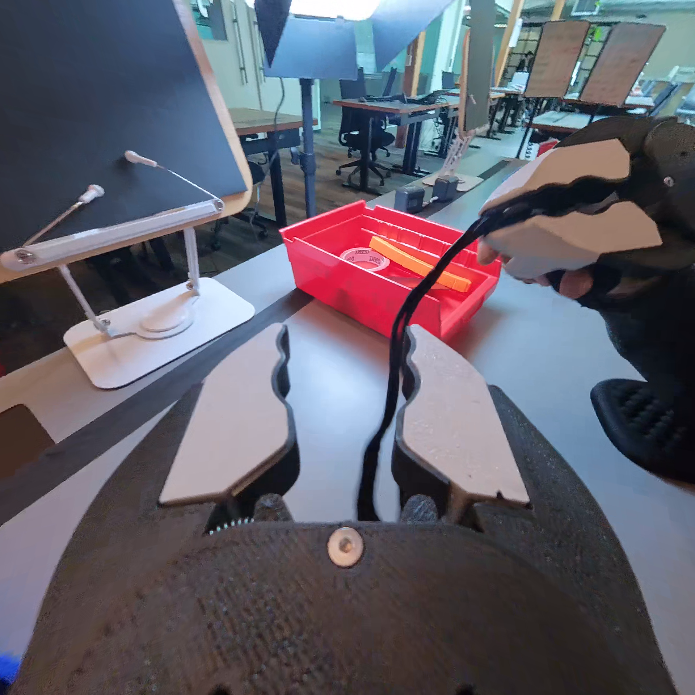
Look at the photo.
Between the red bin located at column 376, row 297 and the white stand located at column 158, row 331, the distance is 0.314 metres.
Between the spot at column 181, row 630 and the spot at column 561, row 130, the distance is 2.971 metres.
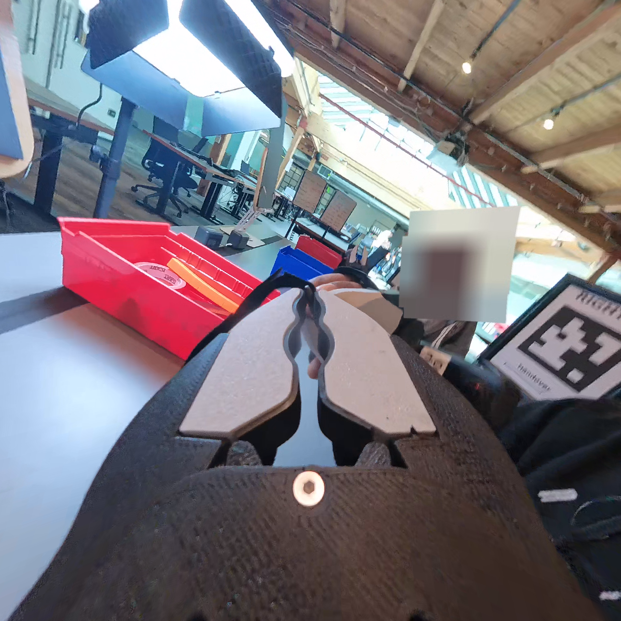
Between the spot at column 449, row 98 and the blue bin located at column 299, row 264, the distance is 4.952 metres.
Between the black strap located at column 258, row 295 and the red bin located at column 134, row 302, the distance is 0.302 metres.
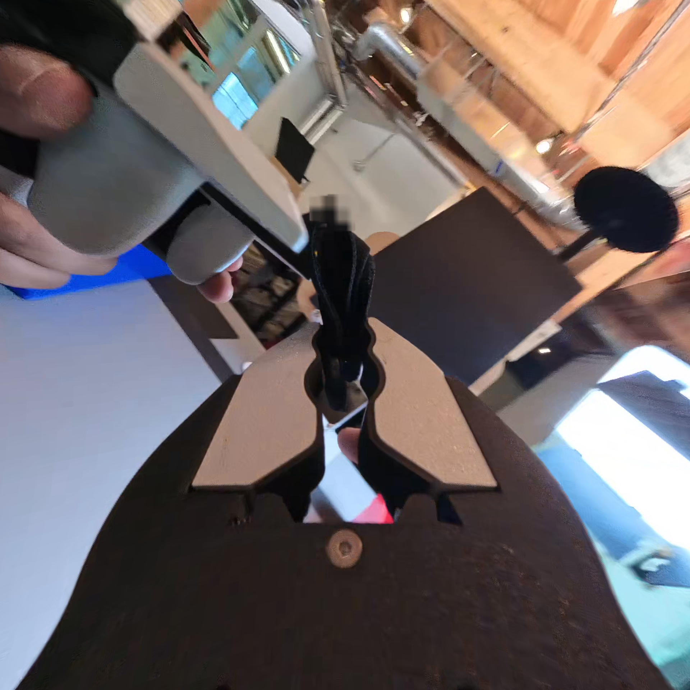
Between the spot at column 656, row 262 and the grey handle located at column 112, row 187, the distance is 3.051 metres.
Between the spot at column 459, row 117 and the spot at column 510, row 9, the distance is 0.798 metres.
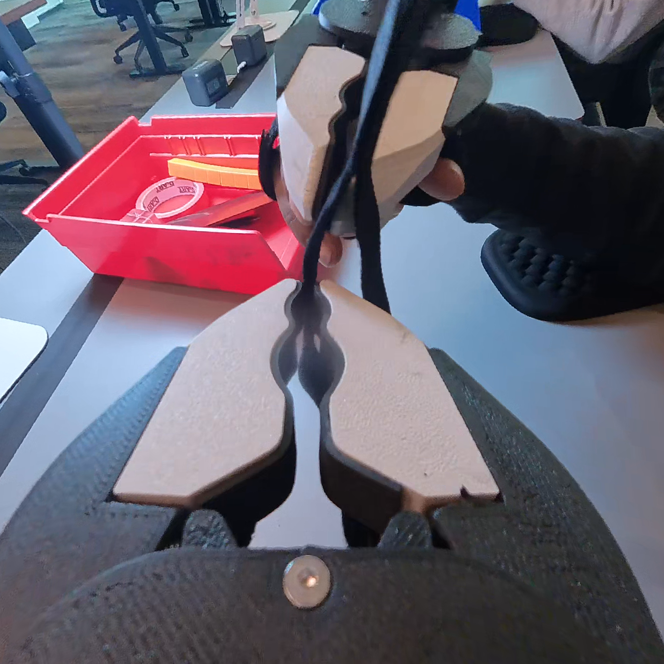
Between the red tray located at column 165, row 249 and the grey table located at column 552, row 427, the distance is 0.374 metres.
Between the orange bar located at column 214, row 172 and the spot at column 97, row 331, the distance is 0.250 metres.
